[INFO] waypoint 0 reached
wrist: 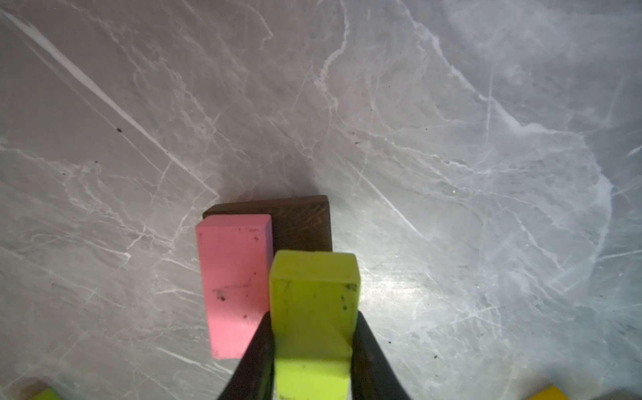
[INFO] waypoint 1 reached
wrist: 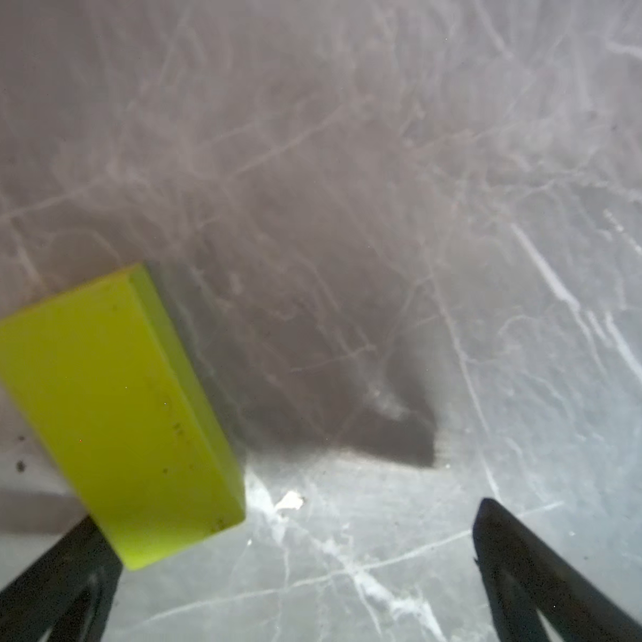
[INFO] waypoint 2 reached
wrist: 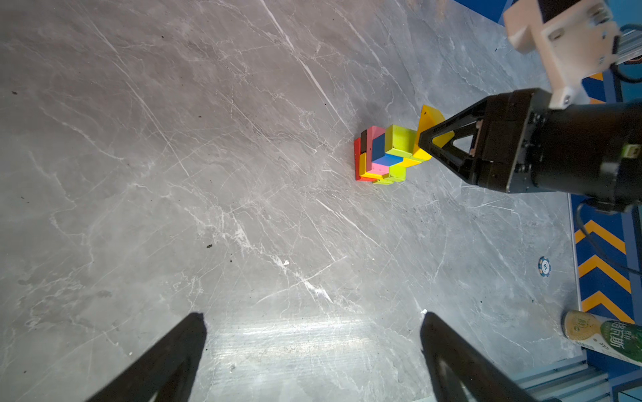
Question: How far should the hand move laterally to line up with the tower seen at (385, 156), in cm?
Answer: right 9.5

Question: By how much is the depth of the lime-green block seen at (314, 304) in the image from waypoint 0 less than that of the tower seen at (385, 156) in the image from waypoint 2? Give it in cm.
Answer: 20.8

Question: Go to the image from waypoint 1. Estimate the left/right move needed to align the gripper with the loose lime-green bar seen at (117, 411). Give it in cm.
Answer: left 3.6

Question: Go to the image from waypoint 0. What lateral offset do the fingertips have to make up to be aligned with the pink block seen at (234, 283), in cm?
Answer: left 3.2

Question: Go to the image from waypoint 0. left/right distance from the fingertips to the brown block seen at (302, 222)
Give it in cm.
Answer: left 0.4

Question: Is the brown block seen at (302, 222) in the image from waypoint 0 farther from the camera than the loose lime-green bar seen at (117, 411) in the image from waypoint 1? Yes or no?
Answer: yes

